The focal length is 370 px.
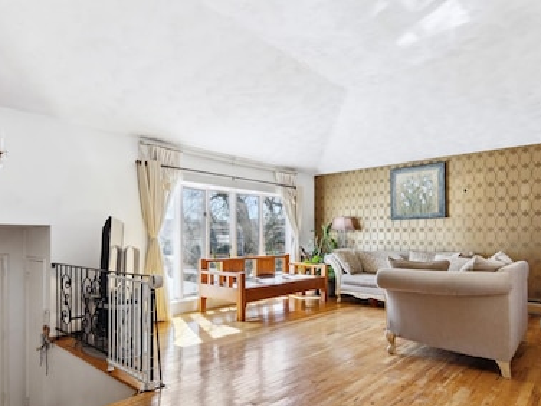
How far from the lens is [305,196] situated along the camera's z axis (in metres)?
7.90

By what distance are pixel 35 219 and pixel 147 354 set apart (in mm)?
2317

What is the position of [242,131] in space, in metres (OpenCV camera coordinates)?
(-0.42, -1.02, 5.64)

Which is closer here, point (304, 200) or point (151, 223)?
point (151, 223)

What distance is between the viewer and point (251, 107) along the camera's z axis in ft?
16.8

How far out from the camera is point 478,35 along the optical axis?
3.90m

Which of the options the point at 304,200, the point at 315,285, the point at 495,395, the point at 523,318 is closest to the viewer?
the point at 495,395

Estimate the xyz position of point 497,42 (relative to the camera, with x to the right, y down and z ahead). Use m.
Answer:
(2.28, -1.59, 4.00)

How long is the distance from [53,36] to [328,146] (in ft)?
14.9

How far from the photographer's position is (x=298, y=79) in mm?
4856

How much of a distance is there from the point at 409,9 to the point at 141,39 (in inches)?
96.7

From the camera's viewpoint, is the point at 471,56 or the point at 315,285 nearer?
the point at 471,56

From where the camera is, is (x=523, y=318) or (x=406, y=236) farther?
(x=406, y=236)

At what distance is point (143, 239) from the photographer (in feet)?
16.3

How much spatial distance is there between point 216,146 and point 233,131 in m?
0.42

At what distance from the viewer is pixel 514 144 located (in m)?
5.67

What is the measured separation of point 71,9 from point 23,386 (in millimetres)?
4270

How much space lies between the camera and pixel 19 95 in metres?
3.87

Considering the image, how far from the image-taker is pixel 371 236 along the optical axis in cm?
714

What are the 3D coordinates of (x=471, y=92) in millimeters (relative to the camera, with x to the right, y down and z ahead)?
(2483, -1334, 4851)

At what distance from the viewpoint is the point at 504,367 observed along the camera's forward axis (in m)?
2.99

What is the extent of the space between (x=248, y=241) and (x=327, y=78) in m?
3.10

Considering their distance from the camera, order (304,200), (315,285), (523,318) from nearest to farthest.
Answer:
(523,318) < (315,285) < (304,200)
